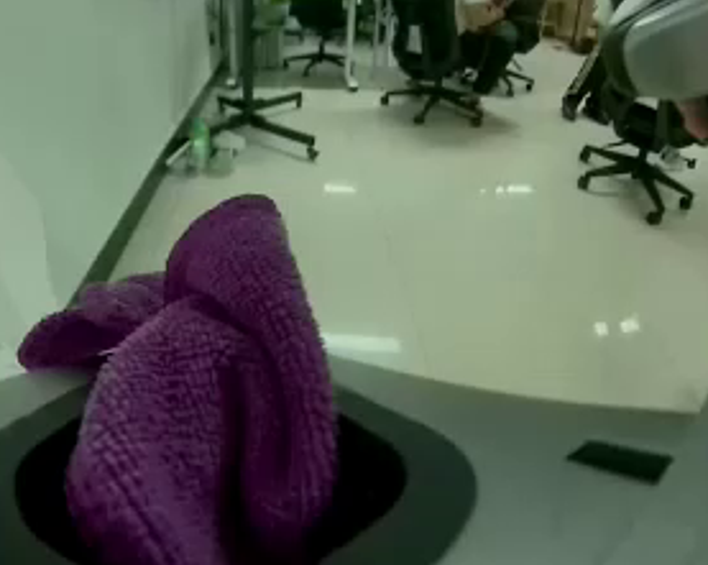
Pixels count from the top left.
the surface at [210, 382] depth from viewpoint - 7 cm
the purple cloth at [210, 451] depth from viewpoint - 7 cm
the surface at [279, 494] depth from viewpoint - 7 cm
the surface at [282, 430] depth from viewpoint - 7 cm
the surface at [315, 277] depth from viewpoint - 131 cm
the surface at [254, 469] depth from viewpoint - 7 cm
